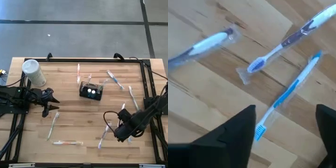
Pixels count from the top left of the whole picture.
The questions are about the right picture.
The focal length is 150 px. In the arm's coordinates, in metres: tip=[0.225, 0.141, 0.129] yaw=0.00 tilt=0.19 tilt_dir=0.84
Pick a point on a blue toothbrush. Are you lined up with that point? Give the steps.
Blue toothbrush: pixel (287, 94)
Where the gripper would land: (270, 76)
Offset right in the image ≈ 0.029 m
Offset up in the image ≈ -0.030 m
Image right, in the arm's axes = (cos(yaw), sin(yaw)) = (cos(0.00), sin(0.00)) = (1.000, 0.000)
Image up, in the arm's axes = (-sin(yaw), cos(yaw)) = (0.000, 1.000)
Move = offset right * image right + offset up * image up = 0.029 * (1.000, 0.000) + (-0.030) * (0.000, 1.000) = (0.029, -0.030) m
New position = tip + move = (0.225, 0.141) + (0.029, -0.030) = (0.254, 0.111) m
Distance to move = sqrt(0.029^2 + (-0.030)^2) = 0.042 m
Lined up (within 0.02 m)? 0.042 >= 0.02, so no
